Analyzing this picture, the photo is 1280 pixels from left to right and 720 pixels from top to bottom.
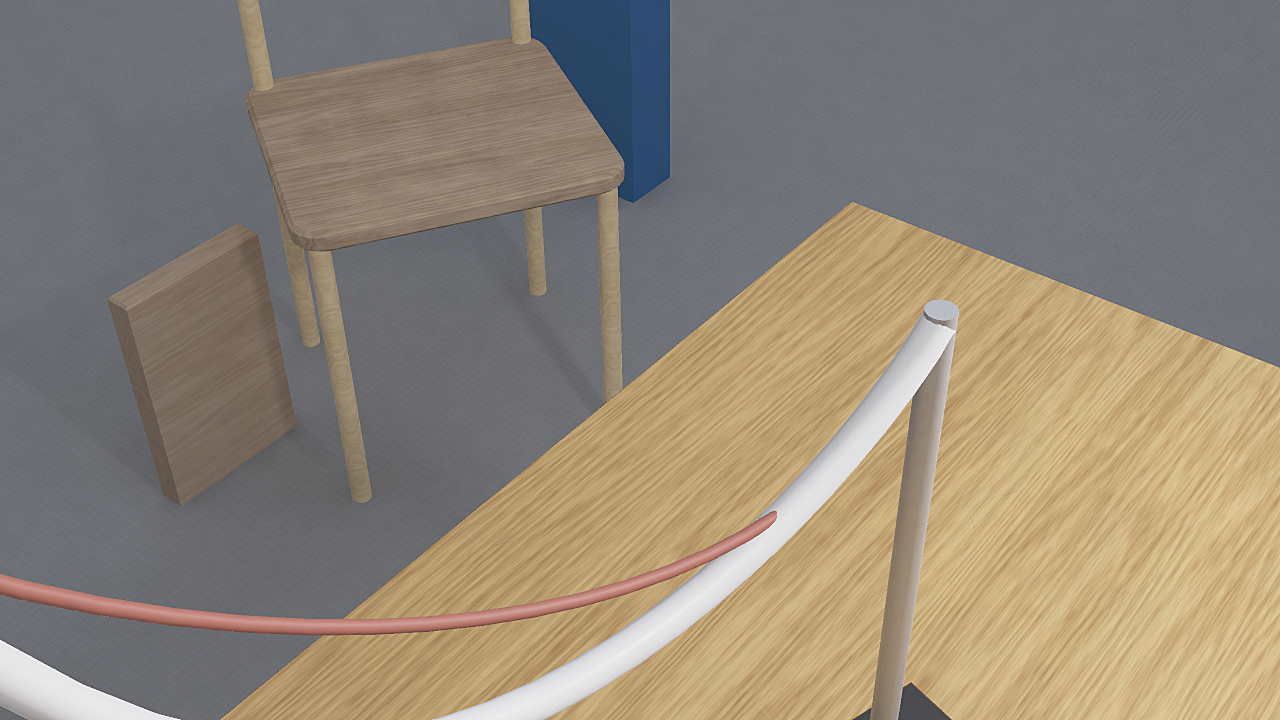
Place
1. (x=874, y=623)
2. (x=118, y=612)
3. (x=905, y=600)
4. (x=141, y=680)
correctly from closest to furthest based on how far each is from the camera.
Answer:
(x=118, y=612) < (x=905, y=600) < (x=874, y=623) < (x=141, y=680)

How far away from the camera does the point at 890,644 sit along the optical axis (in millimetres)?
667

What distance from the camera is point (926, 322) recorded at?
21.97 inches

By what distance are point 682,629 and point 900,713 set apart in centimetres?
25.6

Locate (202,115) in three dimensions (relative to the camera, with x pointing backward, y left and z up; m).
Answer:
(-3.020, 0.862, 0.482)

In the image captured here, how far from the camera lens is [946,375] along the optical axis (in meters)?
0.572

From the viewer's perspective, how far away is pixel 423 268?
2.608 metres

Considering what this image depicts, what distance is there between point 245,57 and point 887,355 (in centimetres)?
248.5

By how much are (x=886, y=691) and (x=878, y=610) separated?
15.7 centimetres

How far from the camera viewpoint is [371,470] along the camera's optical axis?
7.278ft

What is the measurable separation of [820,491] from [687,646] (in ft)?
0.929

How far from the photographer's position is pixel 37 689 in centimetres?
39.1

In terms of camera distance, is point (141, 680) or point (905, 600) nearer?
point (905, 600)

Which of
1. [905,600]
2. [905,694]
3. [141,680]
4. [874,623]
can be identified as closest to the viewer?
[905,600]

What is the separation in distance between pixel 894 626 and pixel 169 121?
2.626 meters

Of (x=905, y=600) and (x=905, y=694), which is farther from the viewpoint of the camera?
(x=905, y=694)

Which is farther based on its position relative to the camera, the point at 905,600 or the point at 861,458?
the point at 905,600

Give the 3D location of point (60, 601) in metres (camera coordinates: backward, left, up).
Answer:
(-0.385, 0.146, -0.061)

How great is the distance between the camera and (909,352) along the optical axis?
560mm

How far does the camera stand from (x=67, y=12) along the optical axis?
3378 mm

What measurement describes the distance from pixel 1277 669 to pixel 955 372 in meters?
0.279

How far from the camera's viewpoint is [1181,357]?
100.9cm

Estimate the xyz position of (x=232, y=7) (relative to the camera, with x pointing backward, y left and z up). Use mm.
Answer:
(-3388, 901, 779)
